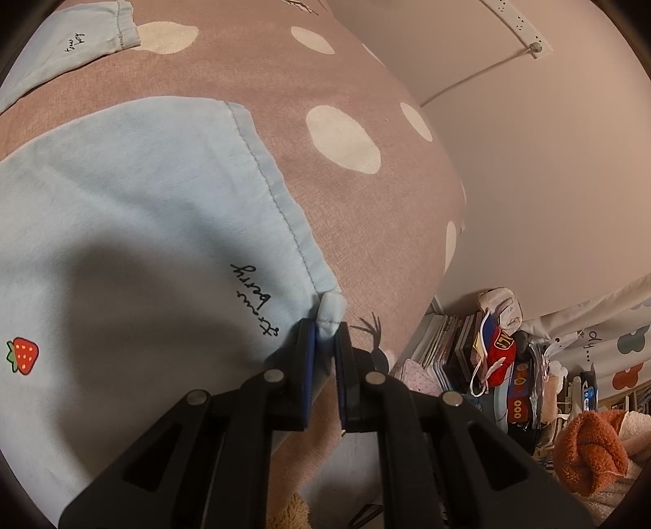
wall position in the image: (529, 183)
